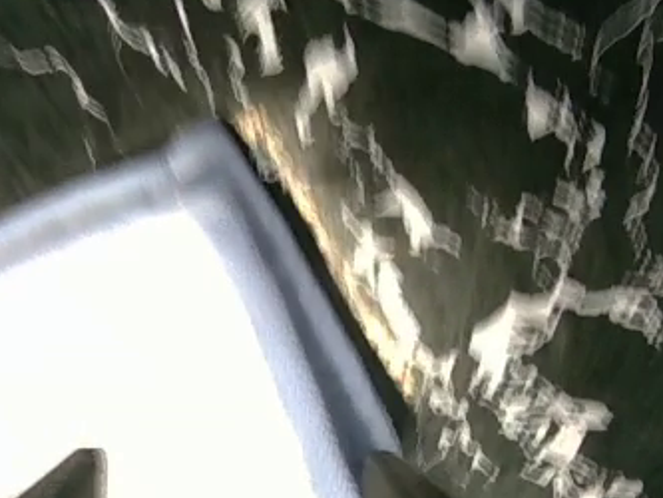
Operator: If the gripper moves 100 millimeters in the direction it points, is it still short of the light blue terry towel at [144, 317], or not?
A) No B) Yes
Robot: A
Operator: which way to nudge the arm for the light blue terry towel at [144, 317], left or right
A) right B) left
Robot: B
